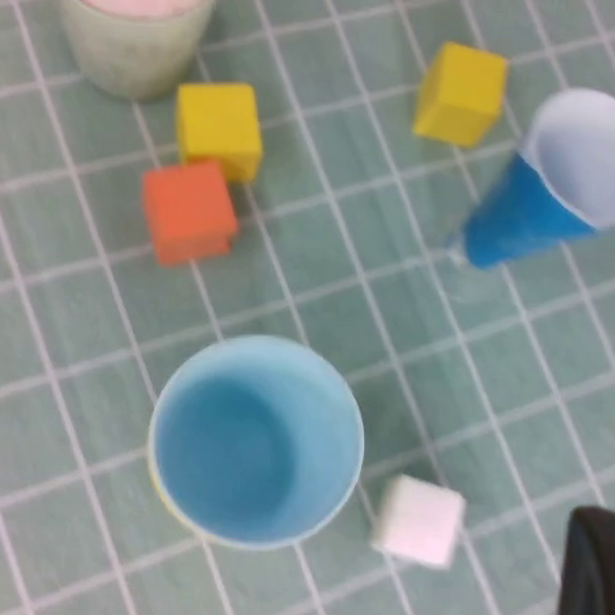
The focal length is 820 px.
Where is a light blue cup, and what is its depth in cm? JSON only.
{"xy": [582, 176], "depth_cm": 33.1}
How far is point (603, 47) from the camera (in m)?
0.51
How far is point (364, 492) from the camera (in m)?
0.41
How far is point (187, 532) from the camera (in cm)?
38.7
